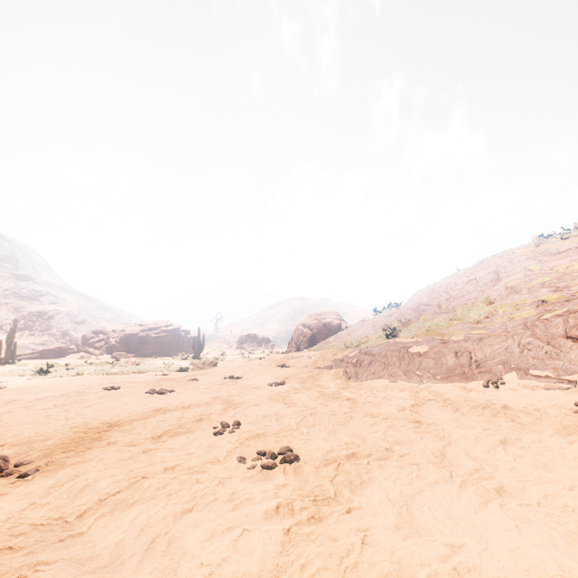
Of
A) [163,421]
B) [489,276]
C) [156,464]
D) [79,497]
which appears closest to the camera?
[79,497]

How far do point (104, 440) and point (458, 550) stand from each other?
4.28m

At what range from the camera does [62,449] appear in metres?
3.71

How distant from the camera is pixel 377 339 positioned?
10391mm

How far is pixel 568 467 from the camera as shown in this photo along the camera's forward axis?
288 centimetres

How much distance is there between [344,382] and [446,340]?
3102 mm

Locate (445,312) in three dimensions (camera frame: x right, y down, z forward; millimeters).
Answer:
(6057, 890, 11172)

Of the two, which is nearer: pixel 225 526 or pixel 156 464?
pixel 225 526

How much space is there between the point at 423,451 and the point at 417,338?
5.98 metres

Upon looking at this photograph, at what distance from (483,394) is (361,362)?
4004 mm

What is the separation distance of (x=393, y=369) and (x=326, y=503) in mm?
6436

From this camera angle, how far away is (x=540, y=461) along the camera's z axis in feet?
9.96

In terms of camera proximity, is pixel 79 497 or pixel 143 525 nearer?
pixel 143 525

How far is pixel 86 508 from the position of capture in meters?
2.25

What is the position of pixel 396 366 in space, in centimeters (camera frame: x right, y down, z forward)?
(306, 219, 820)

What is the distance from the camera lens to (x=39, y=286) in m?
71.4

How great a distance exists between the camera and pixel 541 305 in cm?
748

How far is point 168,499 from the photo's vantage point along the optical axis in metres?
2.40

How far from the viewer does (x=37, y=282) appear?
7431cm

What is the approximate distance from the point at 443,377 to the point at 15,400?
34.6ft

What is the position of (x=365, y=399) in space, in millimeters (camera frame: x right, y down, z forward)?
(1656, 2400, 6270)

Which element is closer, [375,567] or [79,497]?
[375,567]

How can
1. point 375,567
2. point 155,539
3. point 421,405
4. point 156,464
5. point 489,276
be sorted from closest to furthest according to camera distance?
point 375,567 < point 155,539 < point 156,464 < point 421,405 < point 489,276
